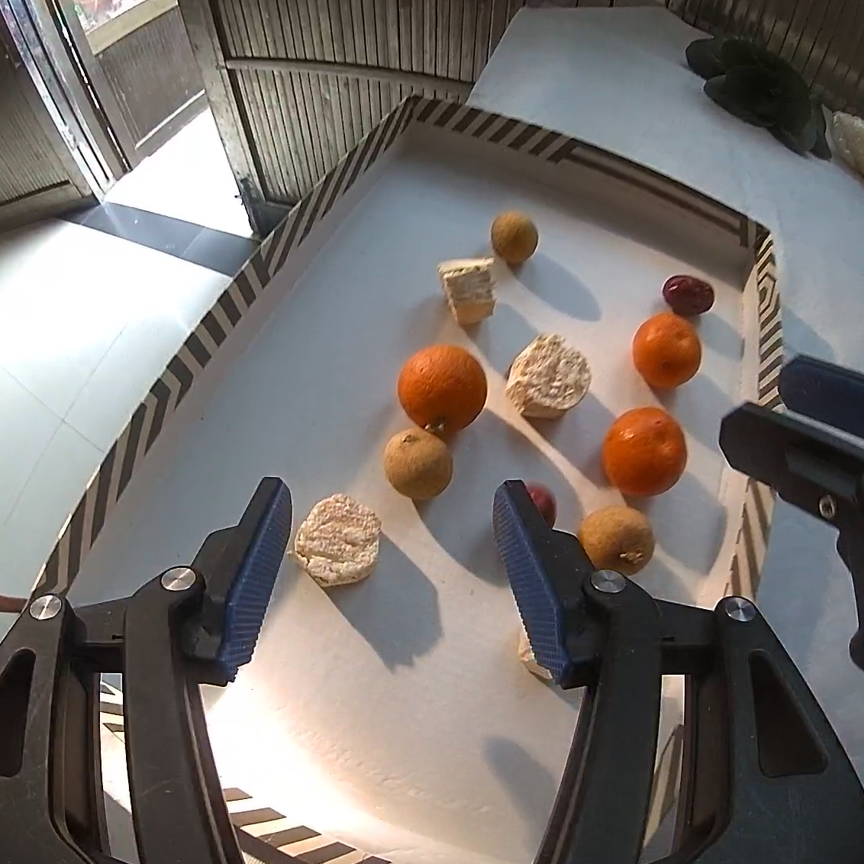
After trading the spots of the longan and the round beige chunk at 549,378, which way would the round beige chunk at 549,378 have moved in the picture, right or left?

left

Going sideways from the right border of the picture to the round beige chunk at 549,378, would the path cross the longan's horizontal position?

no

